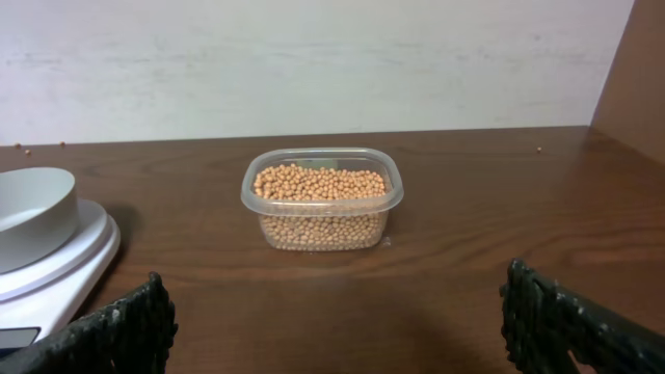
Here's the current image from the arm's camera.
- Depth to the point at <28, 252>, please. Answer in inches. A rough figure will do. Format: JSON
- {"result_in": 11}
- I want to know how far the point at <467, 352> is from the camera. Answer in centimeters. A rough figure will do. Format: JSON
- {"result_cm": 25}
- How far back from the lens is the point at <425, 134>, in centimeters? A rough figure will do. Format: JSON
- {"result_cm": 61}
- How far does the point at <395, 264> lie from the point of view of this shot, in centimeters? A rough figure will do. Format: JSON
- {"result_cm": 34}
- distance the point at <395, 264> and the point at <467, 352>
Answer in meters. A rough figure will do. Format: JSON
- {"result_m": 0.10}
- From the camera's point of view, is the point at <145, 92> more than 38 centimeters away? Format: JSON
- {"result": true}
